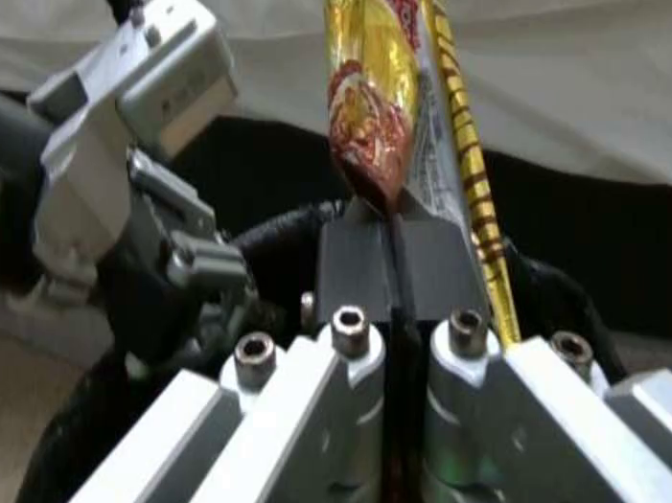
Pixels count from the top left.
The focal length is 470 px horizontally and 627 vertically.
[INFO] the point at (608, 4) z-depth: 37 cm
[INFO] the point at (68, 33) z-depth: 38 cm
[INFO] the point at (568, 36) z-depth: 38 cm
